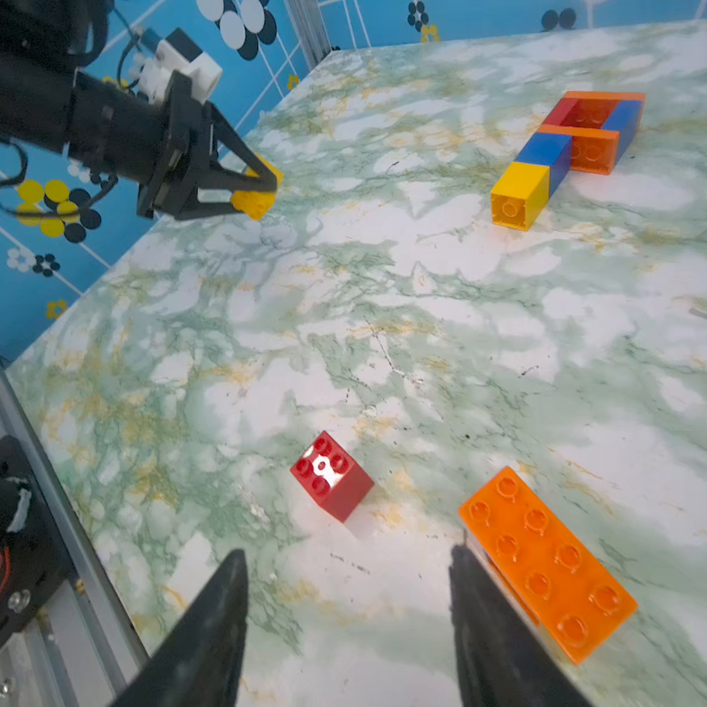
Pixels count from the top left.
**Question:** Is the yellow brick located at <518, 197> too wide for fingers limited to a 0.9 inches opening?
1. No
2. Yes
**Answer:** 2

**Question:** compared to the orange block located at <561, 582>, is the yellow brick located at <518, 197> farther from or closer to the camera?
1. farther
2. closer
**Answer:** 1

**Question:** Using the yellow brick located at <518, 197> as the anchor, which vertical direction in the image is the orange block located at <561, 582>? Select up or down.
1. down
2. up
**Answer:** 1

